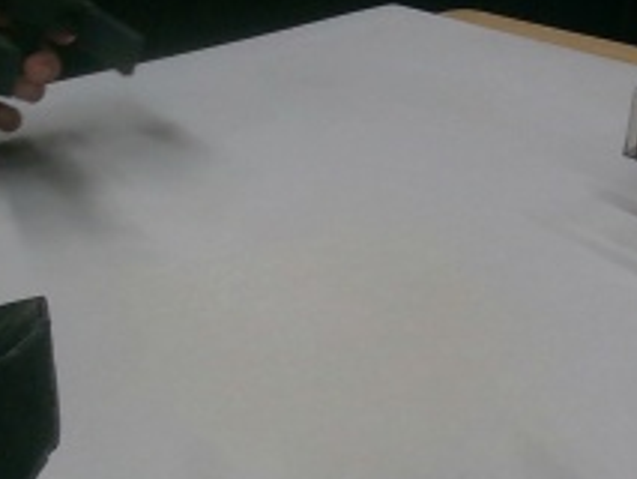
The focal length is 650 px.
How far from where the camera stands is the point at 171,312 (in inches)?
10.59

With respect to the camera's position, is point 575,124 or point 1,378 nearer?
point 1,378

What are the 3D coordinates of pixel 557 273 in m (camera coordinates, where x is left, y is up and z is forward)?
(-0.100, -0.015, 0.272)

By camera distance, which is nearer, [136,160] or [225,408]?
[225,408]

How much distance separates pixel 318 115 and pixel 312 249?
0.168m

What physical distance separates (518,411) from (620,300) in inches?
2.98

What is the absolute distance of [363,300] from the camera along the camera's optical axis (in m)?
0.266

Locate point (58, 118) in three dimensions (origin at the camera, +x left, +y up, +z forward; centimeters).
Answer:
(19.3, 8.9, 48.3)

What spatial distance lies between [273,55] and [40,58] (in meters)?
0.233

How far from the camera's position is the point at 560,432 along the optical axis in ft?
0.661

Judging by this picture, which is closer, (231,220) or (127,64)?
(231,220)

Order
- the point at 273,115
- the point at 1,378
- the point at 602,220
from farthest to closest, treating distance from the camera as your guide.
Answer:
the point at 273,115
the point at 602,220
the point at 1,378

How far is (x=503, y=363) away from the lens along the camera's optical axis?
0.229 meters

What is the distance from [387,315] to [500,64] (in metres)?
0.313

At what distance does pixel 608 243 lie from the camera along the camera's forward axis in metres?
0.288

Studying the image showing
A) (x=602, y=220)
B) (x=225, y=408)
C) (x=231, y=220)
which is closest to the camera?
(x=225, y=408)

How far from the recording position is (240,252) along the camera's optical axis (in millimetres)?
304

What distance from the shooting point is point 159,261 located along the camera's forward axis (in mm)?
303

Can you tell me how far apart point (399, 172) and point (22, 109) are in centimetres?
31.6

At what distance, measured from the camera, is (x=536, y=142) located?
0.383 meters

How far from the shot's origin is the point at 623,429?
0.201m

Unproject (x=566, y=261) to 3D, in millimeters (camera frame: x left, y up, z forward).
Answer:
(-106, -10, 279)

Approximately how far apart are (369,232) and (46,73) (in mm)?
218
